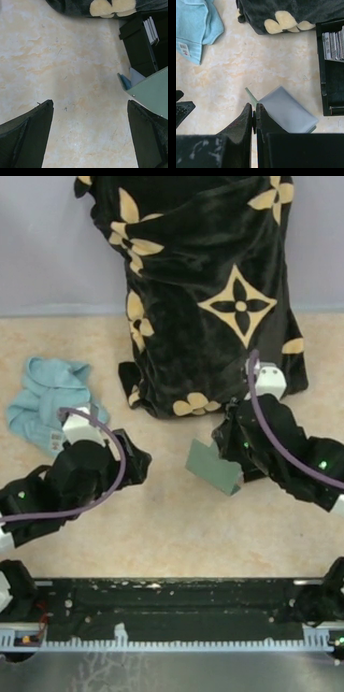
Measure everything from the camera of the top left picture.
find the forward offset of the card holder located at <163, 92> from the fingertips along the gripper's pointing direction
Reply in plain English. The approach depth from the fingertips to the card holder located at <163, 92> is about 0.059m.
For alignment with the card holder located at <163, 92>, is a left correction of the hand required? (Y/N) N
